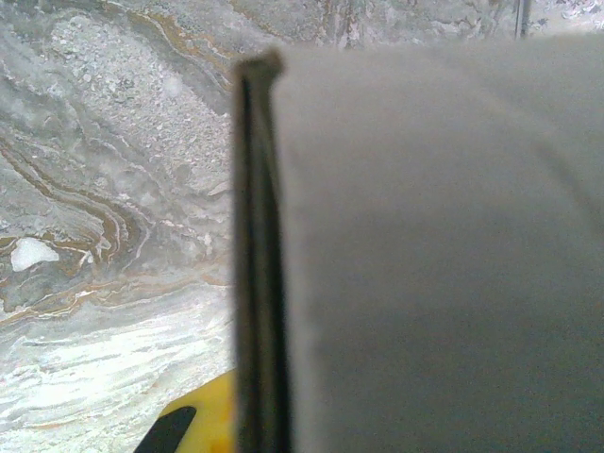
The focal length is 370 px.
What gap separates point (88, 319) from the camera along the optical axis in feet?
0.76

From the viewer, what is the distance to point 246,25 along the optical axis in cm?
25.5

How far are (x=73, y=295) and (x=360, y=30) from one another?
30.1 centimetres

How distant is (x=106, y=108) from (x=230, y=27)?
9.9 cm

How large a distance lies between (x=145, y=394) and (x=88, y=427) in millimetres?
39

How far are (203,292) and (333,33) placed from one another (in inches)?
9.17

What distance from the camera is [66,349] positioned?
0.23 metres

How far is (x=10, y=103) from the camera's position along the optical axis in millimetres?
185

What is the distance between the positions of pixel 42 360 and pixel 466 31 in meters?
0.50

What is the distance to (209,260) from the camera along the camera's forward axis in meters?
0.28

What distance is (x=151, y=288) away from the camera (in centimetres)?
25.3

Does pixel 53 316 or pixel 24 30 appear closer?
pixel 24 30

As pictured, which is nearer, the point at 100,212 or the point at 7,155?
the point at 7,155

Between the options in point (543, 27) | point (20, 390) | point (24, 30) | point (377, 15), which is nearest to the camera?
point (24, 30)

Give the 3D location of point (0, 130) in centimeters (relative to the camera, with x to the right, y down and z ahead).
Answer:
(-15.4, -4.9, 18.5)

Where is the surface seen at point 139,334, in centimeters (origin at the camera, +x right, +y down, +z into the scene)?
(-11.6, 7.4, 25.4)

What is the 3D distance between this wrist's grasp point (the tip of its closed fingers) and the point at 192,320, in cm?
20.9

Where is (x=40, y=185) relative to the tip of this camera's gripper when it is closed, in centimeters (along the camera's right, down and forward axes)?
(-14.7, -5.8, 10.7)

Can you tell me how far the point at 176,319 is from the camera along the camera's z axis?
0.27 m

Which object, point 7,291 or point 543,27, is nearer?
point 7,291

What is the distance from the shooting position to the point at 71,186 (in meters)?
0.21

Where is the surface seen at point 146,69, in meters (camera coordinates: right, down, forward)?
(-0.096, -0.095, 0.221)

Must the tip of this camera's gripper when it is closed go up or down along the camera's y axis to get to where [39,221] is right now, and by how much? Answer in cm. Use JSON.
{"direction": "up", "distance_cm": 3.8}

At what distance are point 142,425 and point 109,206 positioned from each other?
0.17m

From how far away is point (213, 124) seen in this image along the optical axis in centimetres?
25.5

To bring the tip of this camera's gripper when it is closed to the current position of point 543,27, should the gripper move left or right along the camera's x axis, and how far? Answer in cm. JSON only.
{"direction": "right", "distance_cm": 36.0}

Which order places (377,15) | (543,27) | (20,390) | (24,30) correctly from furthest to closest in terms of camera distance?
(543,27) → (377,15) → (20,390) → (24,30)
